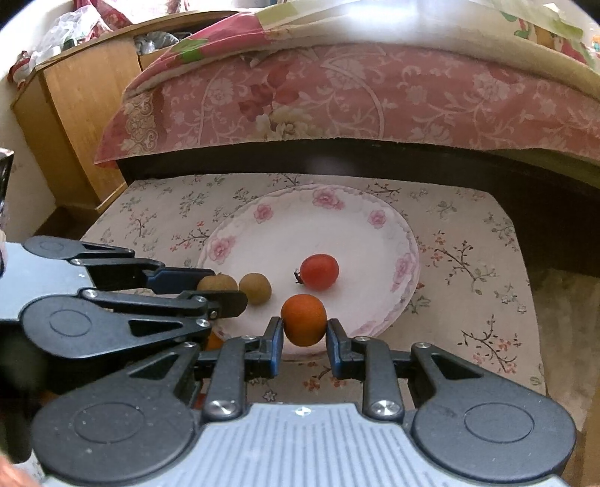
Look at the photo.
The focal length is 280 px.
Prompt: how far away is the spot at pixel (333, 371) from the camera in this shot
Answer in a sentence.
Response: That's 100 millimeters.

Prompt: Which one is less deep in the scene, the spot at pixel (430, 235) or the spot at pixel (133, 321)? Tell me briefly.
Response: The spot at pixel (133, 321), by the look of it.

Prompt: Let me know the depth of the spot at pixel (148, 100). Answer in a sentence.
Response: The spot at pixel (148, 100) sits about 340 millimeters away.

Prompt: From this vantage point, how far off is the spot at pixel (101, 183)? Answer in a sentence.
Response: It's 687 millimeters away.

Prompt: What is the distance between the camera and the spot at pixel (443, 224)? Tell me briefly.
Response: About 258 millimeters.

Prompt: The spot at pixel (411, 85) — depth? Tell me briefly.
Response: Around 238 millimeters.

